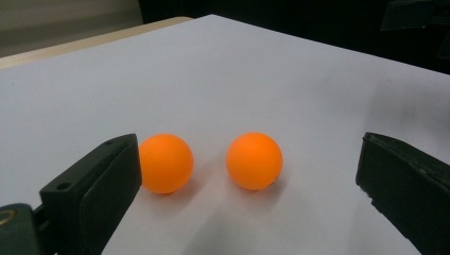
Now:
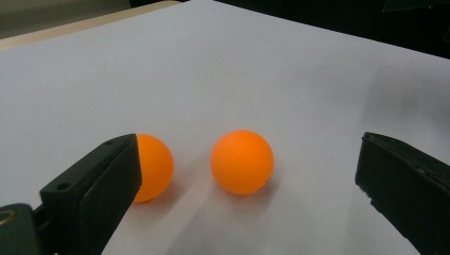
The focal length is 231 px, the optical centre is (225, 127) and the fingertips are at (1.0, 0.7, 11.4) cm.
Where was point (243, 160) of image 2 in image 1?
[255, 157]
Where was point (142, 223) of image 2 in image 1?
[165, 213]
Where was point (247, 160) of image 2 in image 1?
[259, 158]
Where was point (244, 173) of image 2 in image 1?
[257, 169]
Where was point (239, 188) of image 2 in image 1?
[251, 184]
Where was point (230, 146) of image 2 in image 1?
[244, 145]
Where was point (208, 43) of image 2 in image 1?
[219, 56]
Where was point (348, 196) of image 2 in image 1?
[351, 194]
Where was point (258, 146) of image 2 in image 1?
[268, 146]
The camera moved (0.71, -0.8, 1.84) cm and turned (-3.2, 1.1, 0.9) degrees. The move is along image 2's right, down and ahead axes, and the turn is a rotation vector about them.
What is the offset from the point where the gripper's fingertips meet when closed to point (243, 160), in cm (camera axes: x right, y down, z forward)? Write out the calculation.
In image 1: (255, 157)
Lens distortion: small, but the point shifts too little to triangulate reliably
Depth: about 12.8 cm
Right of the camera = (x - centre x) * depth / focal length = (243 - 225) * 12.8 / 231 = 1.0 cm
Down from the camera = (y - centre y) * depth / focal length = (160 - 127) * 12.8 / 231 = 1.8 cm
Offset = (right, down, depth) - fingertips = (1.0, 1.8, 12.8) - (1.0, 0.7, 11.4) = (0.0, 1.1, 1.4) cm
Would closing now pinch that exact spot? maybe
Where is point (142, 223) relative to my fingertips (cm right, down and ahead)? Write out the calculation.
In image 1: (165, 213)
Lens distortion: small
Corrected for the turn = (165, 213) rotated by (3.2, -1.1, -0.9) degrees = (163, 200)
Disparity in y = 200 - 223 = -23 px
Pixels from centre = 200 - 127 = 73 px
Depth = (focal length * move down - pixels from centre * move ahead) / disparity = (231 * (-0.8) - 73 * 1.84) / (-23) = (-184.8 - 134.32) / (-23) = -319.12 / (-23) = 13.9 cm
Right of the camera = (x - centre x) * depth / focal length = (142 - 225) * 13.9 / 231 = -5.0 cm
Down from the camera = (y - centre y) * depth / focal length = (223 - 127) * 13.9 / 231 = 5.8 cm
Offset = (right, down, depth) - fingertips = (-5.0, 5.8, 13.9) - (1.0, 0.7, 11.4) = (-6.0, 5.1, 2.5) cm
Would closing now pinch that exact spot? no
